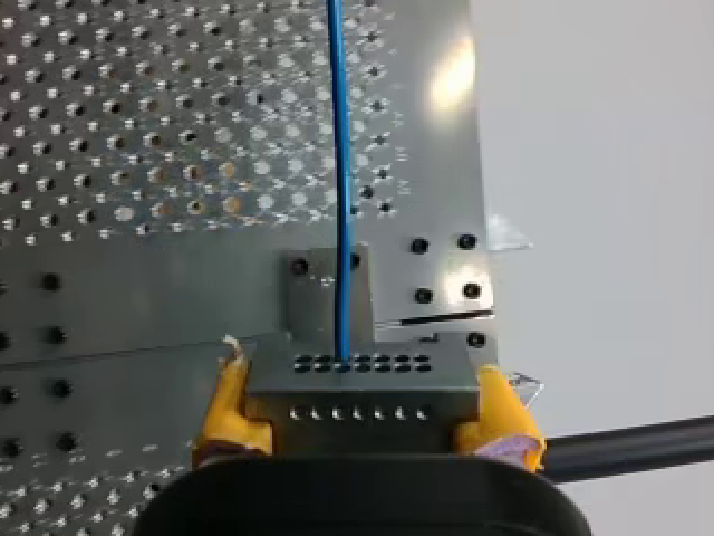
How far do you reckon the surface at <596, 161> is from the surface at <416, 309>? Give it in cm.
~15.5 cm.

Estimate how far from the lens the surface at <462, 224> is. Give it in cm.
~40.8 cm.

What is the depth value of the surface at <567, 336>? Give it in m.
~0.437 m.

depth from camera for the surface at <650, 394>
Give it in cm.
~45.4 cm.

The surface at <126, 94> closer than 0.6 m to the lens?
Yes.

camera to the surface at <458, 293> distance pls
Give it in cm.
~40.7 cm.

